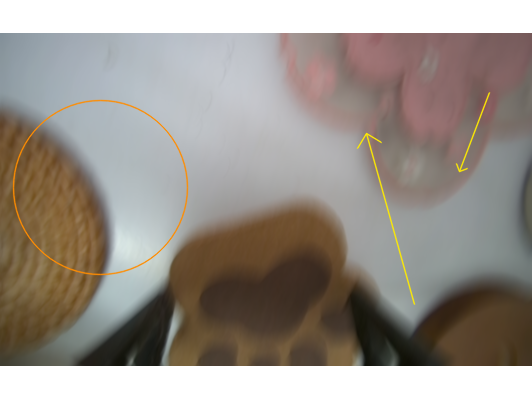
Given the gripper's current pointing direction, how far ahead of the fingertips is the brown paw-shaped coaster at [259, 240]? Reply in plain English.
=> About 0.3 inches along the axis.
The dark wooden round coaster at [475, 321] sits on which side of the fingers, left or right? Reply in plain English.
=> Right, that's it.
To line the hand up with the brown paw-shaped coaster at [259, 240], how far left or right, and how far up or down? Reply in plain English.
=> The offset is 0.1 inches right and 1.1 inches up.
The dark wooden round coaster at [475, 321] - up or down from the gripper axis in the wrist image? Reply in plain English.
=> Move down in the image.
